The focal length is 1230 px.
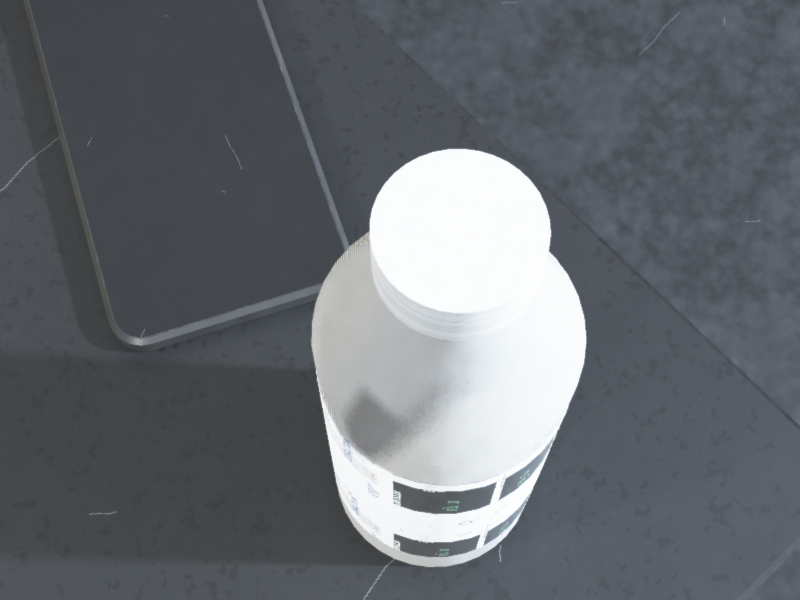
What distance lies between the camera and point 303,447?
0.353m

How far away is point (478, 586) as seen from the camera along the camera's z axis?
1.109ft

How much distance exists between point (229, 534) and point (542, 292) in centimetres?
15.4

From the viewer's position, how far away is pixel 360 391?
234 millimetres

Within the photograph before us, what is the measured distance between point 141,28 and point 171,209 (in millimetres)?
67

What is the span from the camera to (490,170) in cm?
20.8

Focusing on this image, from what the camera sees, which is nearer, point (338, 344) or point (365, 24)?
point (338, 344)

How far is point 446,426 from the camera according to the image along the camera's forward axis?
23.0 centimetres

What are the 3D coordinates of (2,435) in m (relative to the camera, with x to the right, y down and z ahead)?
(-0.115, 0.039, 0.354)

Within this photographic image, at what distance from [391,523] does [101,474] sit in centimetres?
9.7

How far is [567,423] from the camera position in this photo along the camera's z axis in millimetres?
356

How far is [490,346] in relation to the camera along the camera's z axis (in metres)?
0.217

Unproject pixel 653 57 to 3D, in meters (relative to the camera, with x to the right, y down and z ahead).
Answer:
(0.236, -0.226, 1.142)

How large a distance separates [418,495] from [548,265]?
6.1 cm

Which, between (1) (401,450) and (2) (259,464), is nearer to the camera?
(1) (401,450)

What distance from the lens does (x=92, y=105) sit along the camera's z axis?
1.266 feet

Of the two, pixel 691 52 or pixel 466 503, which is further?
pixel 691 52

